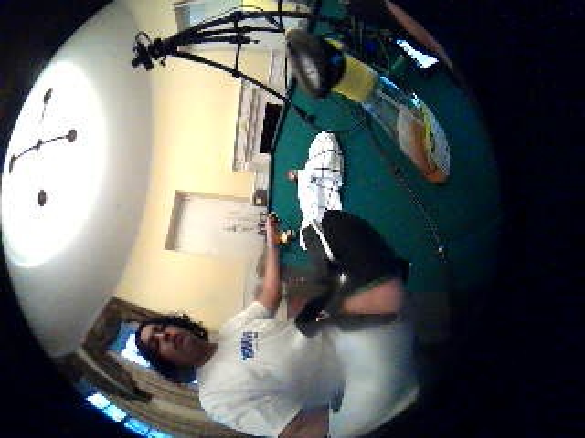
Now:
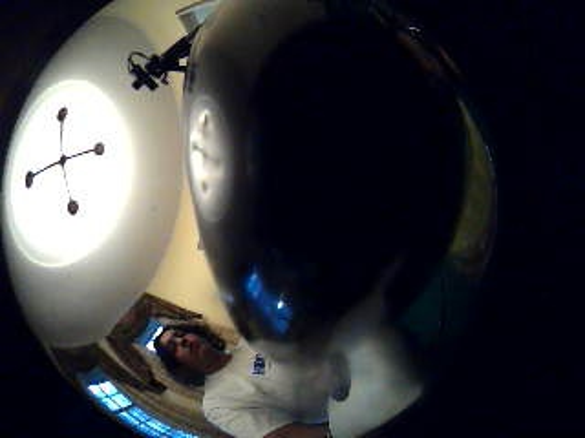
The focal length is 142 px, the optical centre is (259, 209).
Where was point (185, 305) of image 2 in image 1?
[154, 308]
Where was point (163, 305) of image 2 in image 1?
[133, 309]
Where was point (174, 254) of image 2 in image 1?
[141, 254]
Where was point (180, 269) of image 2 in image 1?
[147, 269]
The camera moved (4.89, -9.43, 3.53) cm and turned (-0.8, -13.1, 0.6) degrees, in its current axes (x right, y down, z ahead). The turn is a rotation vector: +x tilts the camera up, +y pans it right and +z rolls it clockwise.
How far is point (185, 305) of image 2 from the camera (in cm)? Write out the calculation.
In image 1: (154, 308)
Lens distortion: too large to triangulate
Depth ≈ 219.4 cm
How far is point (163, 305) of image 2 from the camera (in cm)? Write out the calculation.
In image 1: (133, 309)
Lens distortion: too large to triangulate
Depth ≈ 205.6 cm
